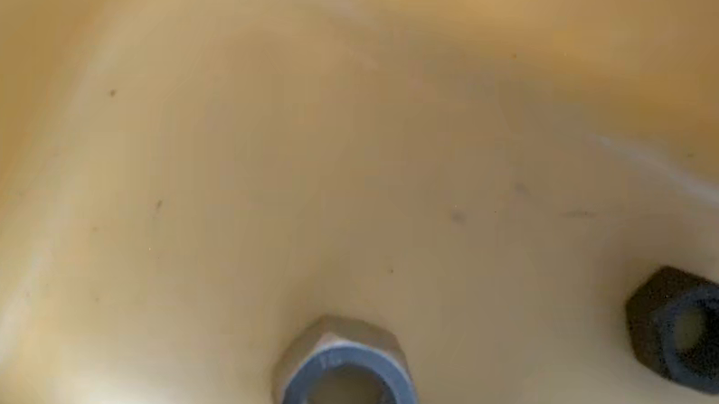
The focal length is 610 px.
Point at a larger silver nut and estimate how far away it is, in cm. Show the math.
Location: (345, 354)
Edges: (275, 396), (411, 382)
Apparent span = √((411 - 275)² + (396 - 382)²) = 137 px
Physical span ≈ 2.5 cm
Distance from the camera = focal length × physical span / apparent span = 610 × 2.5 / 137 = 11.1 cm
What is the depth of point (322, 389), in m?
0.114
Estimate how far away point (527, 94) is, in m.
0.117
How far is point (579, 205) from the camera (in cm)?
11.8
